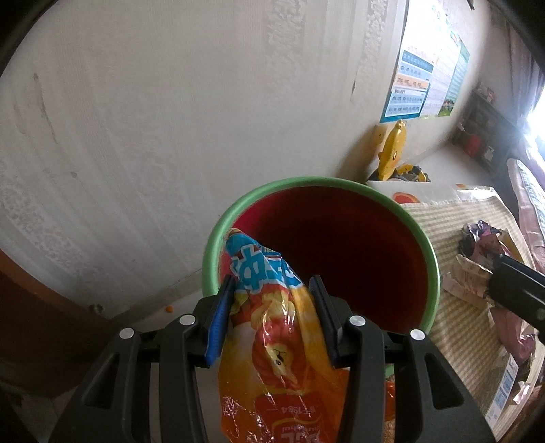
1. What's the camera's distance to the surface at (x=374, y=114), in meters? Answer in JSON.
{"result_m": 0.524}
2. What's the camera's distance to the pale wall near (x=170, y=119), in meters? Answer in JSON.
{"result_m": 0.256}
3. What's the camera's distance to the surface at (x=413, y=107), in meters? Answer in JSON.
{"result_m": 0.618}
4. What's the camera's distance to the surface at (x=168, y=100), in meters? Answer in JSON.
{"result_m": 0.230}
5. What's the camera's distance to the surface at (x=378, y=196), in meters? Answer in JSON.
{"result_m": 0.238}
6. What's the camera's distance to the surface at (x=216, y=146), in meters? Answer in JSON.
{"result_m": 0.343}
